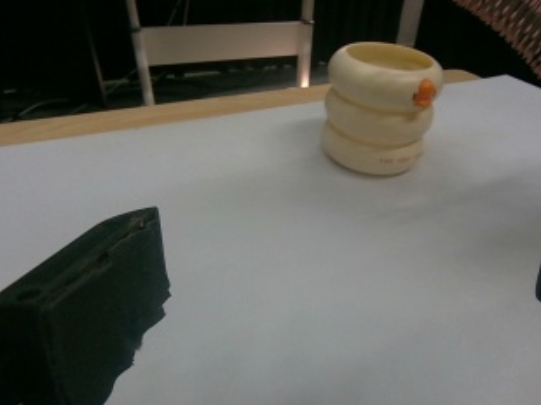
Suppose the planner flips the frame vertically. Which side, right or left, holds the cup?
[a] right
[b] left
[a] right
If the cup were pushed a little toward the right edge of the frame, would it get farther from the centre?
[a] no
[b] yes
[b] yes
